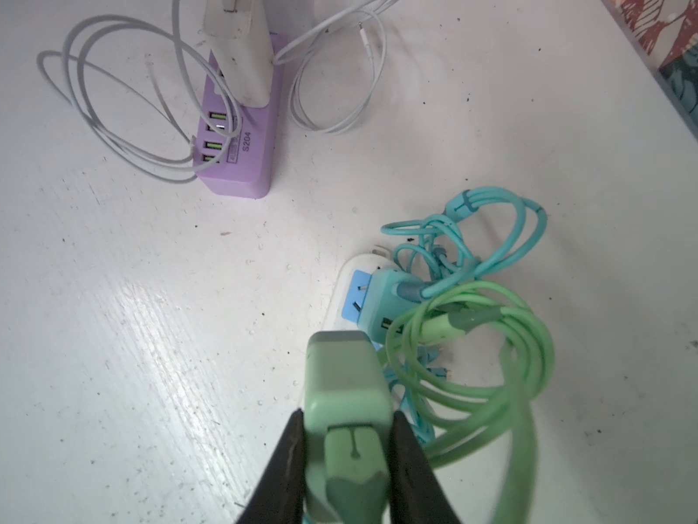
lens-to-mint green plug @ (345, 385) distance - 8.4 cm.
est. distance the mint green plug @ (345, 385) to the point at (575, 45) - 37.3 cm.
depth to the point at (34, 231) - 22.6 cm.
